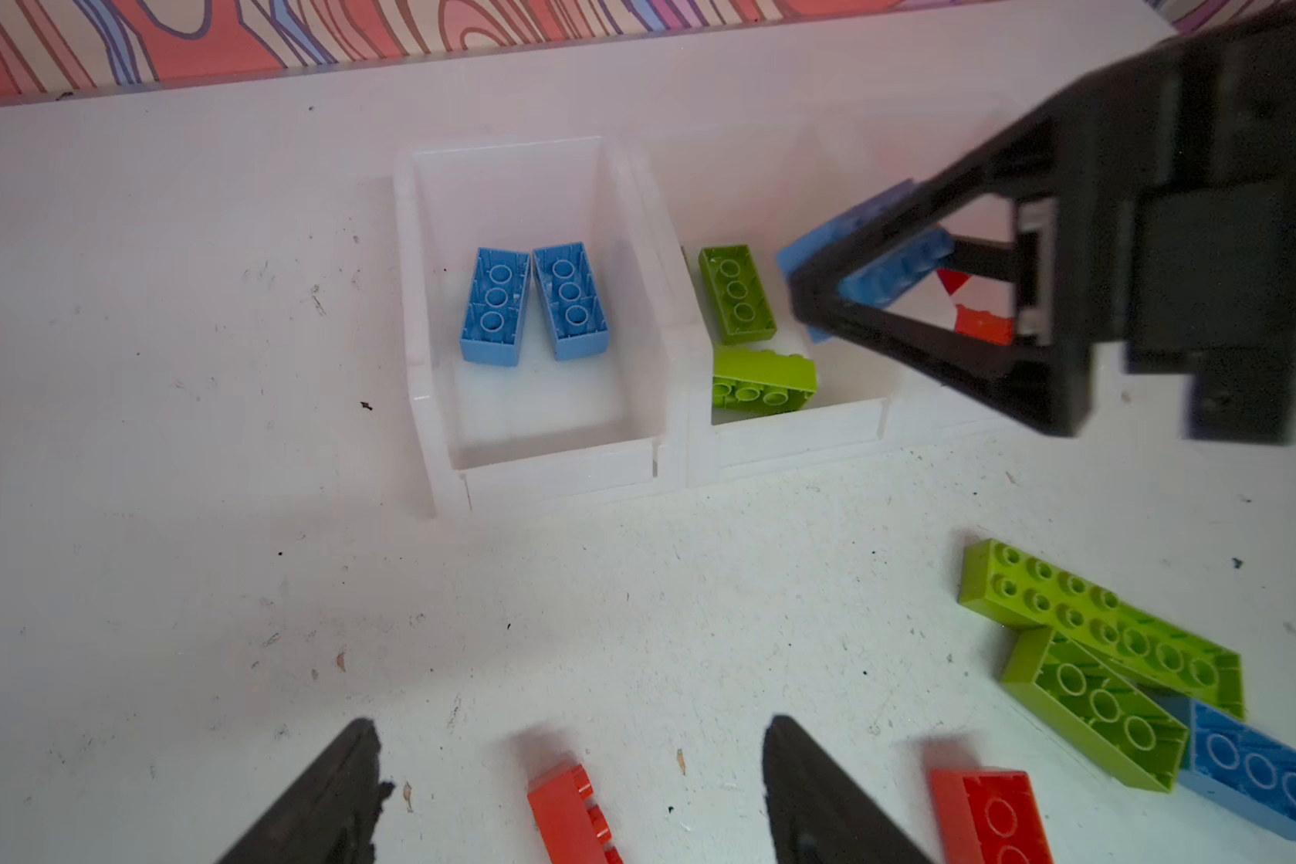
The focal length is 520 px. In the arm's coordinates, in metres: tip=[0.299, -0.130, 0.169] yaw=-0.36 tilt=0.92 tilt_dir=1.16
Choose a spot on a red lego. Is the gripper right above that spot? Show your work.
Red lego: pixel (574, 828)
Where the gripper would land: (542, 736)
Error right in the picture ≈ 0.012 m
Error up in the picture ≈ -0.029 m
Picture right, in the arm's axes = (cos(yaw), sin(yaw)) = (cos(-0.36), sin(-0.36)) = (0.936, -0.352)
Picture up, in the arm's axes = (-sin(yaw), cos(yaw)) = (0.352, 0.936)
Move = error right × picture right + error up × picture up = 0.012 × (0.936, -0.352) + (-0.029) × (0.352, 0.936) = (0.001, -0.031) m
Goal = tip + move = (0.299, -0.130) + (0.001, -0.031) = (0.300, -0.161) m
Length of the move = √(0.001² + (-0.031)²) = 0.031 m
Lined up (within 0.02 m)? 0.031 ≥ 0.02, so no
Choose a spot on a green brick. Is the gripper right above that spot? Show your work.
Green brick: pixel (1016, 590)
Where the gripper would land: (542, 736)
Error right in the picture ≈ 0.231 m
Error up in the picture ≈ 0.058 m
Picture right, in the arm's axes = (cos(yaw), sin(yaw)) = (cos(-0.36), sin(-0.36)) = (0.936, -0.352)
Picture up, in the arm's axes = (-sin(yaw), cos(yaw)) = (0.352, 0.936)
Move = error right × picture right + error up × picture up = 0.231 × (0.936, -0.352) + 0.058 × (0.352, 0.936) = (0.237, -0.027) m
Goal = tip + move = (0.299, -0.130) + (0.237, -0.027) = (0.536, -0.157) m
Length of the move = √(0.237² + (-0.027)²) = 0.239 m
Lined up (within 0.02 m)? 0.239 ≥ 0.02, so no
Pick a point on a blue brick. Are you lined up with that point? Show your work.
Blue brick: pixel (569, 287)
Where the gripper would land: (542, 736)
Error right in the picture ≈ 0.010 m
Error up in the picture ≈ 0.220 m
Picture right, in the arm's axes = (cos(yaw), sin(yaw)) = (cos(-0.36), sin(-0.36)) = (0.936, -0.352)
Picture up, in the arm's axes = (-sin(yaw), cos(yaw)) = (0.352, 0.936)
Move = error right × picture right + error up × picture up = 0.010 × (0.936, -0.352) + 0.220 × (0.352, 0.936) = (0.087, 0.202) m
Goal = tip + move = (0.299, -0.130) + (0.087, 0.202) = (0.386, 0.072) m
Length of the move = √(0.087² + 0.202²) = 0.220 m
Lined up (within 0.02 m)? 0.220 ≥ 0.02, so no
